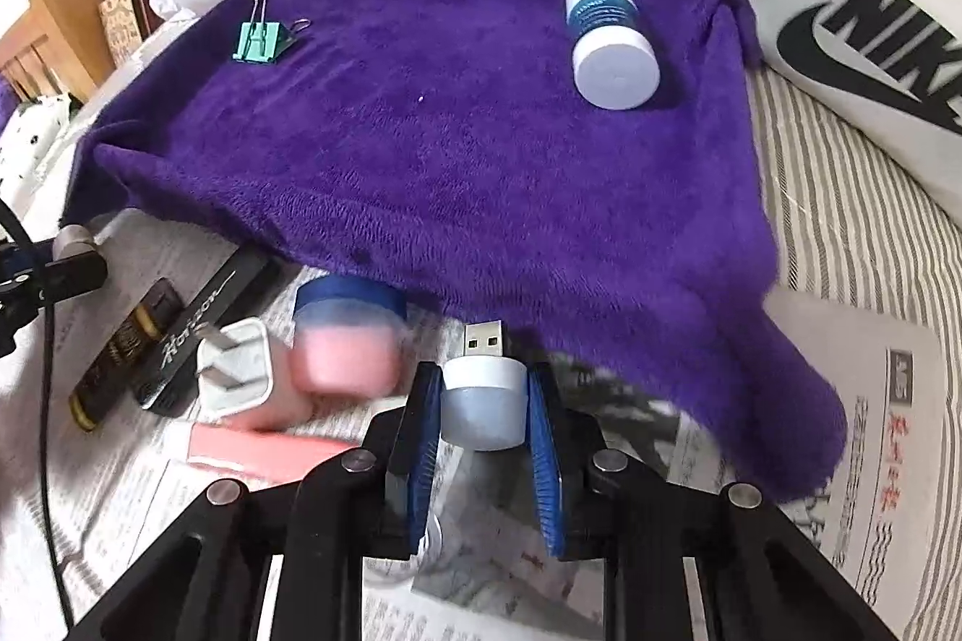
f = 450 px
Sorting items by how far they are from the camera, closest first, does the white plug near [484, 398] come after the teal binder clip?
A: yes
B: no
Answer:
B
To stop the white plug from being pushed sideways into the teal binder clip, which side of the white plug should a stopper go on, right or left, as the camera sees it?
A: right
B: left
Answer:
B
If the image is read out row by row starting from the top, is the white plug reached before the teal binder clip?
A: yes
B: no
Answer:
B
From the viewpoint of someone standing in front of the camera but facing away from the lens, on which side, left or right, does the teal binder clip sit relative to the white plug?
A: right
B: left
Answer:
B
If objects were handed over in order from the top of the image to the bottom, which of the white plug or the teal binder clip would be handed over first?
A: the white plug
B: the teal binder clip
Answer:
B
